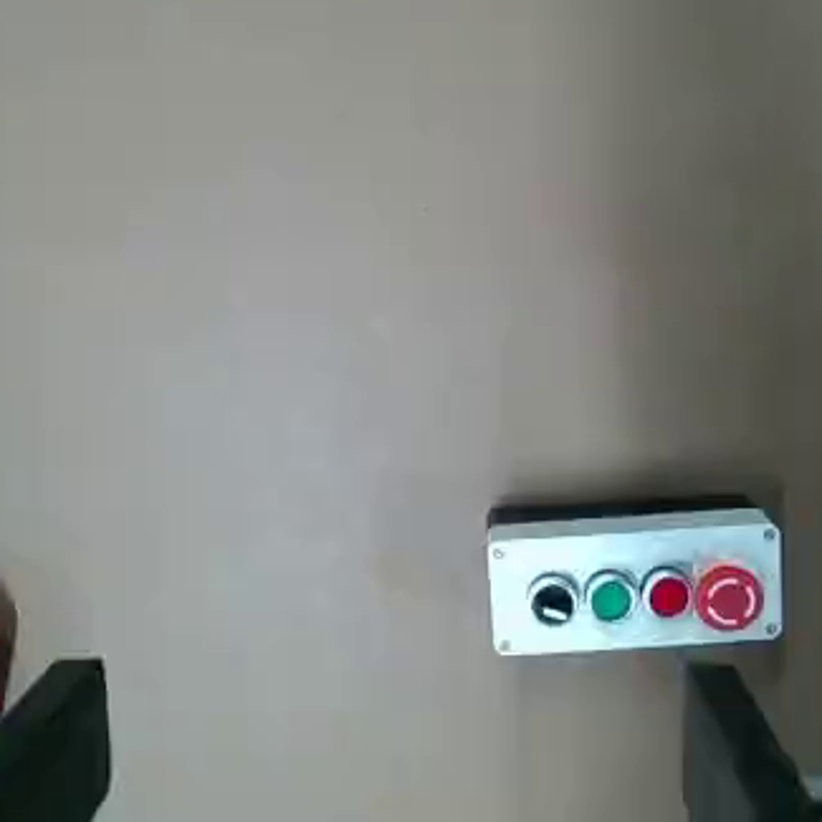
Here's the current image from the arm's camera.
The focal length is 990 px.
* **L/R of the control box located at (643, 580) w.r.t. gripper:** right
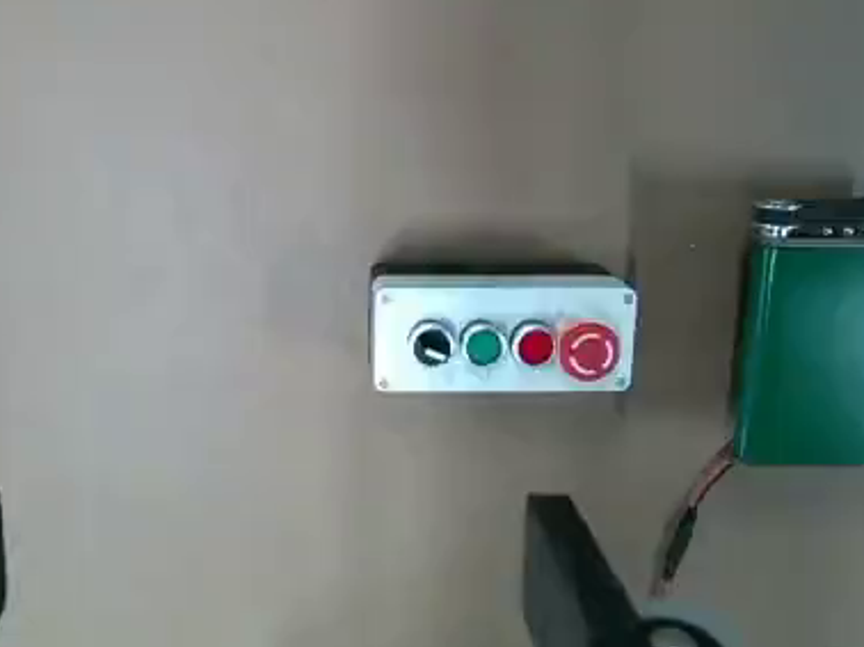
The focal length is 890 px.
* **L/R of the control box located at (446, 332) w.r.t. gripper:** right
